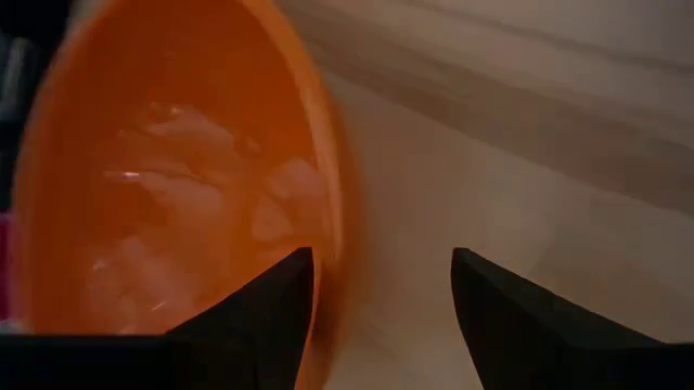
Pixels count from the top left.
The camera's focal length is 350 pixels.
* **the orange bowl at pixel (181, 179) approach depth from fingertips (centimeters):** 10.2
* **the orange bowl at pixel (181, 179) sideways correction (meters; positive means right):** -0.110
